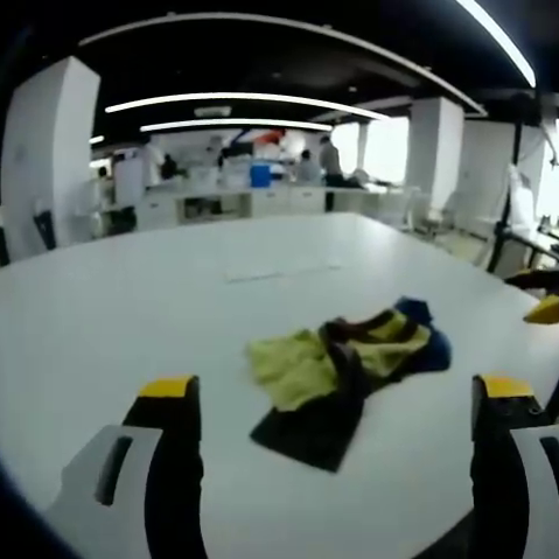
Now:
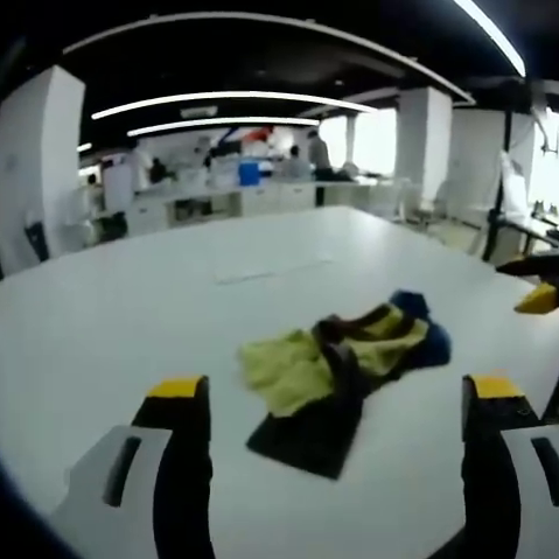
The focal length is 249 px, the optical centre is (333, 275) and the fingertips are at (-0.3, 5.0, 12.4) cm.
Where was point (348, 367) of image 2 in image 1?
[352, 367]
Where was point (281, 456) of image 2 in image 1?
[284, 449]
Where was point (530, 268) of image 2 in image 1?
[537, 281]
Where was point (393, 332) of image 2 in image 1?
[397, 336]
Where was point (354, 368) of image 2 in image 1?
[357, 368]
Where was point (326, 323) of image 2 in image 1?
[332, 325]
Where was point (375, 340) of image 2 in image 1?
[379, 342]
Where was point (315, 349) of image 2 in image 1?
[321, 349]
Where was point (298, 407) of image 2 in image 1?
[302, 403]
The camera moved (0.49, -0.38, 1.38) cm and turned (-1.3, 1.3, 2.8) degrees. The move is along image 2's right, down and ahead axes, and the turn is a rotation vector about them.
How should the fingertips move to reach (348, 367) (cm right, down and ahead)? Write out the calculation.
In image 1: (352, 367)
Lens distortion: small
Corrected for the turn = (352, 367) rotated by (1.3, -1.3, -2.8) degrees = (350, 360)
Shift in y = 360 - 367 = -7 px, too small to triangulate
Estimated depth: about 24.5 cm
Right of the camera: about 1.6 cm
Down from the camera: about 9.6 cm
Offset = (right, down, depth) - fingertips = (1.6, 9.6, 24.5) - (-0.3, 5.0, 12.4) = (1.9, 4.6, 12.1) cm
Between the fingers? no
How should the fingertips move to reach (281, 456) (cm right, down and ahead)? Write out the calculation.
In image 1: (284, 449)
Lens distortion: too large to triangulate
Estimated depth: about 19.4 cm
Right of the camera: about -5.1 cm
Down from the camera: about 18.0 cm
Offset = (right, down, depth) - fingertips = (-5.1, 18.0, 19.4) - (-0.3, 5.0, 12.4) = (-4.8, 13.0, 7.0) cm
Between the fingers? no
